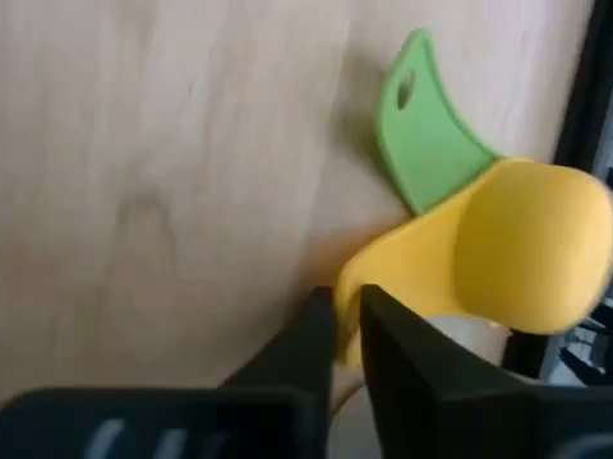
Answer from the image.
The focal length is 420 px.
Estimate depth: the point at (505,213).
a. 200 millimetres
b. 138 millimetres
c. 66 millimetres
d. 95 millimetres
b.
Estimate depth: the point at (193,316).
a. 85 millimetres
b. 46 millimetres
a.
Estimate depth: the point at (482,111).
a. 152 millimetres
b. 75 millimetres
a.
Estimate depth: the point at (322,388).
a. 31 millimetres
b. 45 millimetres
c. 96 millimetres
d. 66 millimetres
d.
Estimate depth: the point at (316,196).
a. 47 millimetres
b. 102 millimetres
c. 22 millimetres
b.
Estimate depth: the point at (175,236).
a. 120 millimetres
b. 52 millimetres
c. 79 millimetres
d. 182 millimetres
c.
